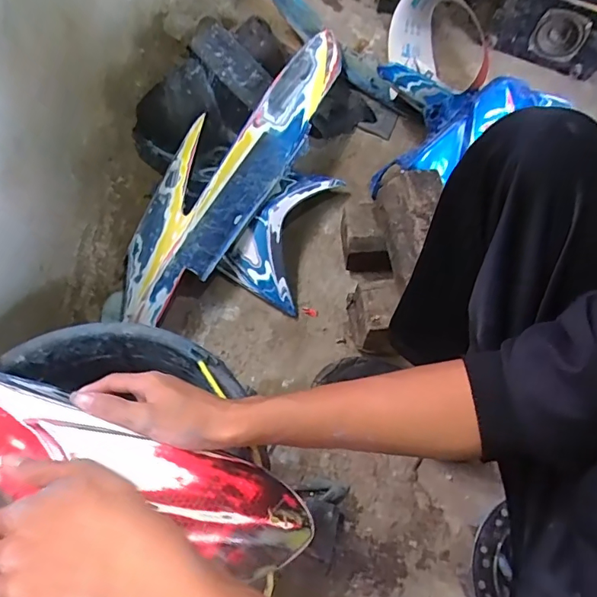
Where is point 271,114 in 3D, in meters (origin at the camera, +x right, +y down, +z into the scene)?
(-0.045, -0.306, 0.783)

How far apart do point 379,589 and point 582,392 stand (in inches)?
18.35

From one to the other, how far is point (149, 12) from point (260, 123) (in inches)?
19.19

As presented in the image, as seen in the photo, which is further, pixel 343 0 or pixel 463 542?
pixel 343 0

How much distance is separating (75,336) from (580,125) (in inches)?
19.31

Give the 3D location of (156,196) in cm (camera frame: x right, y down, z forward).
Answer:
(-22.8, -16.3, 75.4)

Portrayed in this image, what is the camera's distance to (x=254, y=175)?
76.5 cm

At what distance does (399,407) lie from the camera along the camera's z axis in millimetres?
374

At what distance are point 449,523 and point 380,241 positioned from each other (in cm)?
42.7

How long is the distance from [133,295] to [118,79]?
1.579 feet

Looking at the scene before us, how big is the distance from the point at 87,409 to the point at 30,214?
1.360 feet

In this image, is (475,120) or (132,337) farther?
(475,120)

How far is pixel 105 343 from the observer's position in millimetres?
496

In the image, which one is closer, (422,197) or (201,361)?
(201,361)

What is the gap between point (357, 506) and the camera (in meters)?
0.67

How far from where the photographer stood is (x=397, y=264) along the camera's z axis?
702 mm

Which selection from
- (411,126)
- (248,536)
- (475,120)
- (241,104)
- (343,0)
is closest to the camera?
(248,536)

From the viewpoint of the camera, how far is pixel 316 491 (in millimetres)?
660

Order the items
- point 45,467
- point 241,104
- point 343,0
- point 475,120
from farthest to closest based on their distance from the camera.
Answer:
1. point 343,0
2. point 241,104
3. point 475,120
4. point 45,467

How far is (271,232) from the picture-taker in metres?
0.77

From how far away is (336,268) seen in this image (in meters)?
0.82

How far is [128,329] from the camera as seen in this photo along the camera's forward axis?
0.49m

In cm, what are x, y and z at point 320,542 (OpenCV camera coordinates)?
(2.9, 32.7, 63.0)
